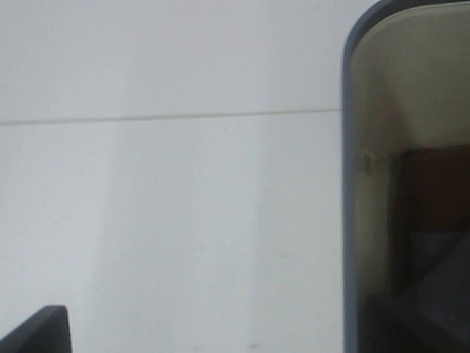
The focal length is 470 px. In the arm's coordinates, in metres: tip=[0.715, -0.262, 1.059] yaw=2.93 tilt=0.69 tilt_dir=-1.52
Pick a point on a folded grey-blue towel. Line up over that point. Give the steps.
Folded grey-blue towel: pixel (464, 274)
Going straight down, the gripper lands at: (275, 352)
Gap right in the picture ≈ 0.146 m
Gap up in the picture ≈ 0.055 m
Picture right, in the arm's axes = (cos(yaw), sin(yaw)) = (cos(2.93), sin(2.93)) = (-0.978, 0.210)
Picture up, in the arm's axes = (-sin(yaw), cos(yaw)) = (-0.210, -0.978)
Move = gap right × picture right + gap up × picture up = 0.146 × (-0.978, 0.210) + 0.055 × (-0.210, -0.978) = (-0.154, -0.023) m
New position = tip + move = (0.715, -0.262) + (-0.154, -0.023) = (0.561, -0.285) m
Length of the move = √((-0.154)² + (-0.023)²) = 0.156 m
Lined up already (within 0.02 m)? 0.156 ≥ 0.02, so no
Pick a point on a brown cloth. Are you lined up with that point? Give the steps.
Brown cloth: pixel (455, 184)
Going straight down, the gripper lands at: (275, 352)
Gap right in the picture ≈ 0.153 m
Gap up in the picture ≈ 0.131 m
Picture right, in the arm's axes = (cos(yaw), sin(yaw)) = (cos(2.93), sin(2.93)) = (-0.978, 0.210)
Picture up, in the arm's axes = (-sin(yaw), cos(yaw)) = (-0.210, -0.978)
Move = gap right × picture right + gap up × picture up = 0.153 × (-0.978, 0.210) + 0.131 × (-0.210, -0.978) = (-0.177, -0.096) m
New position = tip + move = (0.715, -0.262) + (-0.177, -0.096) = (0.538, -0.358) m
Length of the move = √((-0.177)² + (-0.096)²) = 0.201 m
Lined up (within 0.02 m)? 0.201 ≥ 0.02, so no
